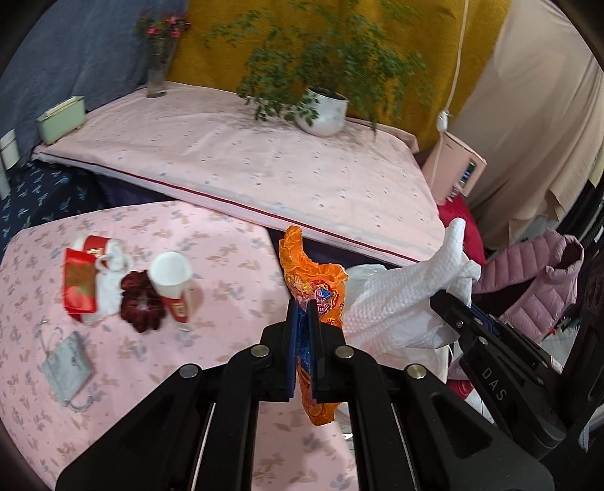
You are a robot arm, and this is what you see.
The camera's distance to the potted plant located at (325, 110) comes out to 59.3 centimetres.
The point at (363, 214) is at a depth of 45.5 centimetres.
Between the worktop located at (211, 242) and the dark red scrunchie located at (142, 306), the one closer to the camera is the dark red scrunchie.
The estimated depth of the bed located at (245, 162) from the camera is 47.7 centimetres.
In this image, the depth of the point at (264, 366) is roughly 7.1 centimetres.
